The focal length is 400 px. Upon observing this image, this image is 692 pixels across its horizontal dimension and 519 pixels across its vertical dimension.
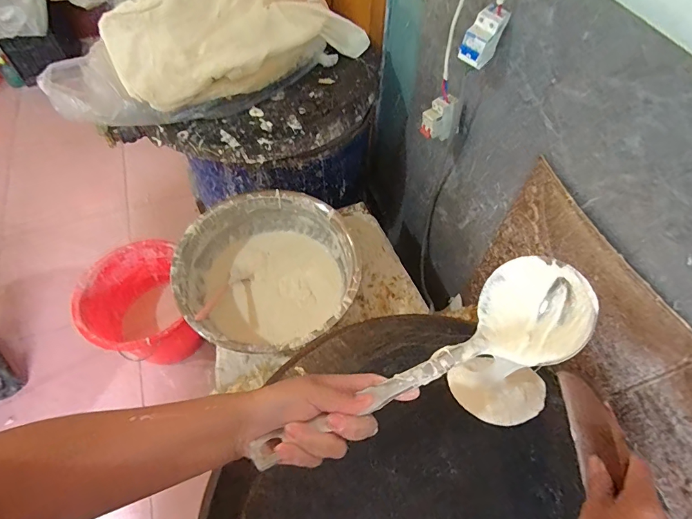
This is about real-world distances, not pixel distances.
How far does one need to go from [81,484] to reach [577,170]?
0.68m

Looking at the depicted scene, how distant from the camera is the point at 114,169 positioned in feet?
6.06

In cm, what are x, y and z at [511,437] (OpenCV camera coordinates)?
(21.1, 22.7, 50.6)

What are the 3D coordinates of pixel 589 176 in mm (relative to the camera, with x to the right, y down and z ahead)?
(344, -117, 562)

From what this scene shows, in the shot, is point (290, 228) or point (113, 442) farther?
point (290, 228)

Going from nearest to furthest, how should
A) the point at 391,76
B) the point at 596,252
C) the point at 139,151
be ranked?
1. the point at 596,252
2. the point at 391,76
3. the point at 139,151

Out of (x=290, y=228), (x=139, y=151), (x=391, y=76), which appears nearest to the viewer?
(x=290, y=228)

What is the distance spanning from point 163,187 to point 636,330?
6.150ft

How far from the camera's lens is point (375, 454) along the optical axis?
0.49 metres

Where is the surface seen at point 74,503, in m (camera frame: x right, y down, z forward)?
(-0.224, 0.201, 0.327)

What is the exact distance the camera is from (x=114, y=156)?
1821mm

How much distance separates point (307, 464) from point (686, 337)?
0.48m

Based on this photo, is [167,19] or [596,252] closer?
[596,252]

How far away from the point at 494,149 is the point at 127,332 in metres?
1.22

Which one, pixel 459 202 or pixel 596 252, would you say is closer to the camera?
pixel 596 252

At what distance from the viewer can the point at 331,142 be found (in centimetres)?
96.4

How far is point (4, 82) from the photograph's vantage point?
6.895 feet

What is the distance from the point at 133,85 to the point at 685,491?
1.21 m

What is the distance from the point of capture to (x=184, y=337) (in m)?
1.26

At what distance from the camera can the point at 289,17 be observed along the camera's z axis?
897 millimetres

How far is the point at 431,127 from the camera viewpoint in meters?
0.80

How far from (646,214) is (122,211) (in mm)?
2039

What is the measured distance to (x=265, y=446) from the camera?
0.35 metres
